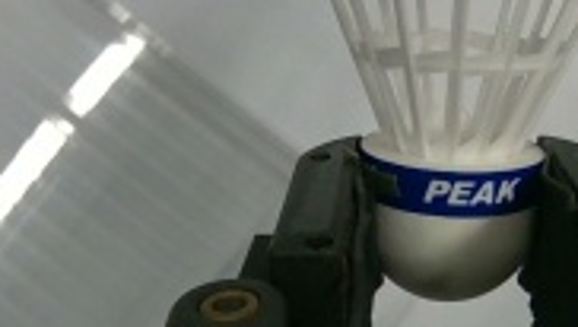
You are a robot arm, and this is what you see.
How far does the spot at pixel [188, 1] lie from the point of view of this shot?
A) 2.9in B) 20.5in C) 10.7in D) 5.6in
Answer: C
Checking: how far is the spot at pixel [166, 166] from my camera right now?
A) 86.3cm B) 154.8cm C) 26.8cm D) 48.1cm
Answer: C
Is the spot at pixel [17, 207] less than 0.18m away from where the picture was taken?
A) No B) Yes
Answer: A
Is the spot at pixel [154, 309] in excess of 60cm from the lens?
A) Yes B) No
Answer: B
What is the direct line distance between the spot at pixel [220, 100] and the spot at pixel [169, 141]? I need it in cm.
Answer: 2.5cm
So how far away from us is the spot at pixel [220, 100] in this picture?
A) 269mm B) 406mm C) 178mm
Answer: A
